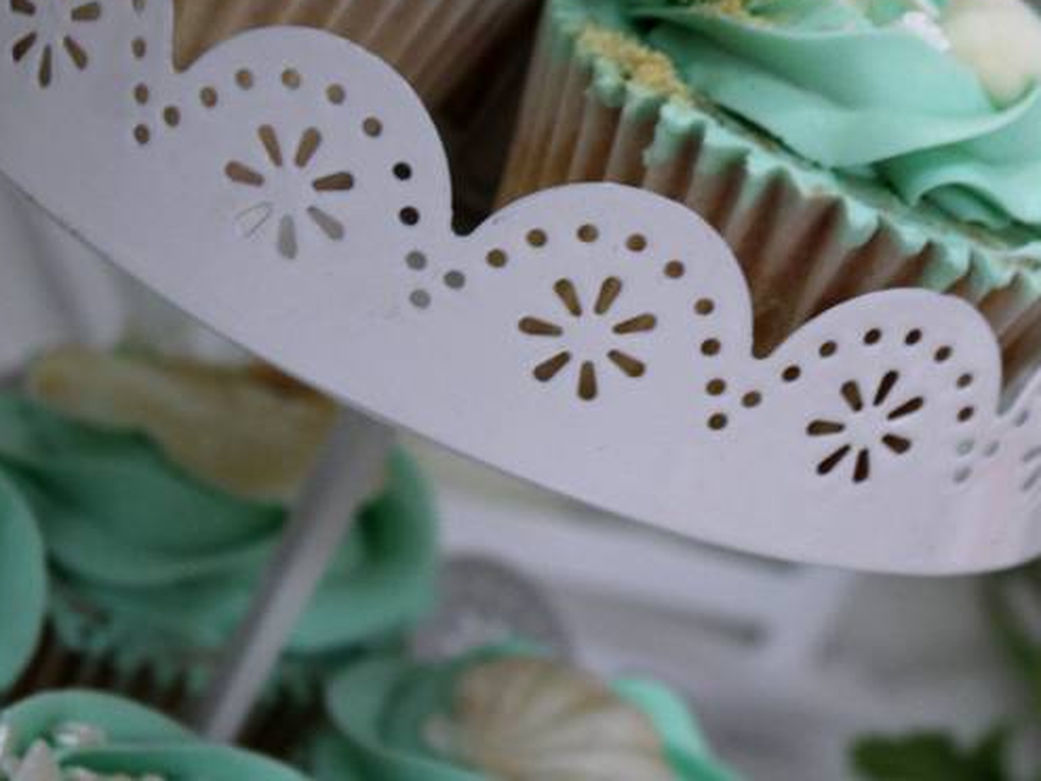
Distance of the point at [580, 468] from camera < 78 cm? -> yes
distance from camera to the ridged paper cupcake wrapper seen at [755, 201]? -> approximately 37.8 cm
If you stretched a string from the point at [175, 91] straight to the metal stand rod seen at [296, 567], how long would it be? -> approximately 9.2 cm
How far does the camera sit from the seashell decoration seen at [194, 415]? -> approximately 48.0 cm
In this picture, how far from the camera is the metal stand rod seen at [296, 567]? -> approximately 43.4 cm
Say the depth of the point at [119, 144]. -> approximately 36.3 cm
